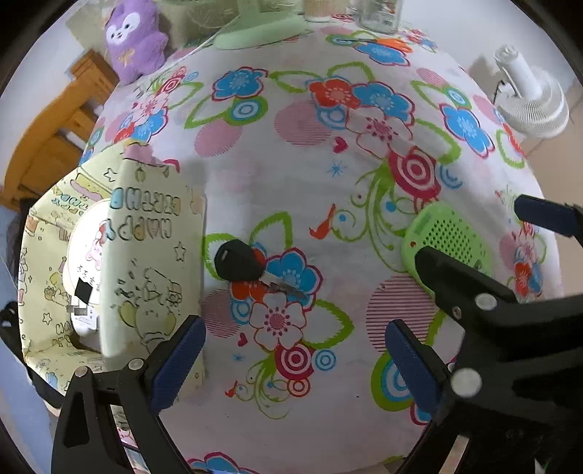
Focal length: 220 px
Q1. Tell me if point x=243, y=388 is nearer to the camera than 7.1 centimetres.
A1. No.

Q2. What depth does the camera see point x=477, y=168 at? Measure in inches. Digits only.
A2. 6.5

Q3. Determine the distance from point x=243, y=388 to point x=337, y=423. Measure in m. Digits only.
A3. 0.079

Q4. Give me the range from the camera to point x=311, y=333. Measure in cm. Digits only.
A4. 15.3

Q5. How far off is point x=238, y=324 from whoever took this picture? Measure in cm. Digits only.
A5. 15.9

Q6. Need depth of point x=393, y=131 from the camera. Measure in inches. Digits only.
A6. 7.0

